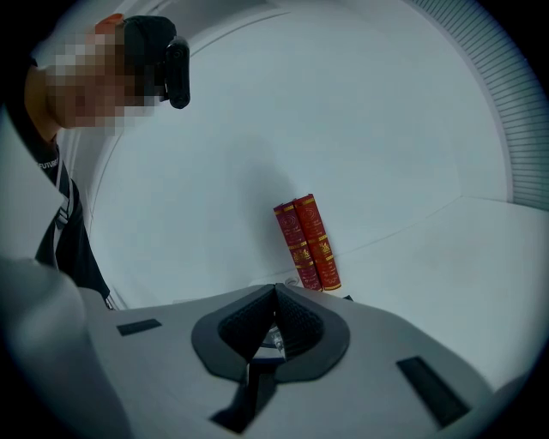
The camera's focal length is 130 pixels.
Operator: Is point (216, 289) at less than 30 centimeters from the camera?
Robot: no
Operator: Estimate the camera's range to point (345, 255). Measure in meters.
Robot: approximately 0.453 meters
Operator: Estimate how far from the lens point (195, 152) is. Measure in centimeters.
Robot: approximately 47.9 centimeters
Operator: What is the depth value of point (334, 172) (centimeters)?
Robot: approximately 41.0 centimeters
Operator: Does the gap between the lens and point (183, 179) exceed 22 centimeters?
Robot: yes
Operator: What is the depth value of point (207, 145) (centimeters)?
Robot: approximately 46.4 centimeters
